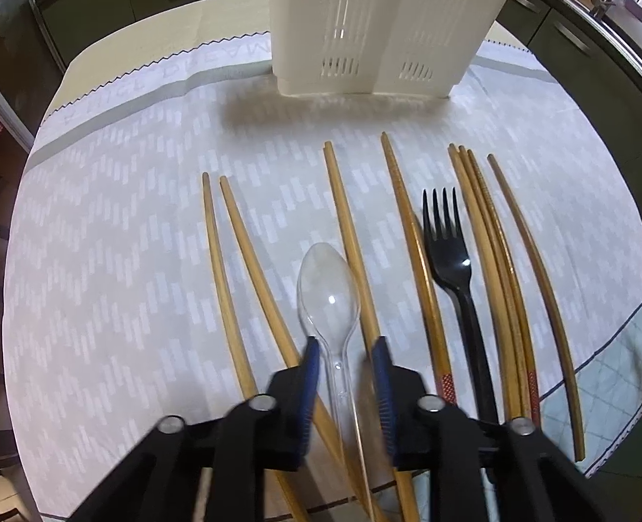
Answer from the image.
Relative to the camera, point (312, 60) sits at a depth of 156 mm.
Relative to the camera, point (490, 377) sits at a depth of 132 mm.
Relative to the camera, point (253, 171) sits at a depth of 164 mm.
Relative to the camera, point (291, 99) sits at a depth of 185 mm.
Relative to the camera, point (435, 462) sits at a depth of 56 mm.
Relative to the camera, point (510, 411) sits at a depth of 124 mm.
